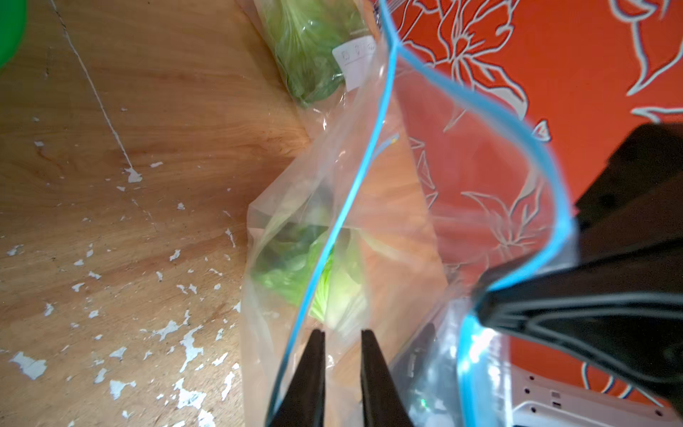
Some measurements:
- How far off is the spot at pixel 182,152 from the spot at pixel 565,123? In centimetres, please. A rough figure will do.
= 66
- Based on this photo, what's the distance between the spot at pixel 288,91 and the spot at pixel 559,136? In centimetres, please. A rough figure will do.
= 54
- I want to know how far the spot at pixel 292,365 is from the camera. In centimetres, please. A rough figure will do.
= 28
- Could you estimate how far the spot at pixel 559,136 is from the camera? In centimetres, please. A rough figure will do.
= 49
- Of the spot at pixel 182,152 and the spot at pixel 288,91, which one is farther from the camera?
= spot at pixel 288,91
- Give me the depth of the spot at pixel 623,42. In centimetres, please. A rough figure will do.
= 42
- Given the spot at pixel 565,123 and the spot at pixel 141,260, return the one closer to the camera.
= spot at pixel 141,260
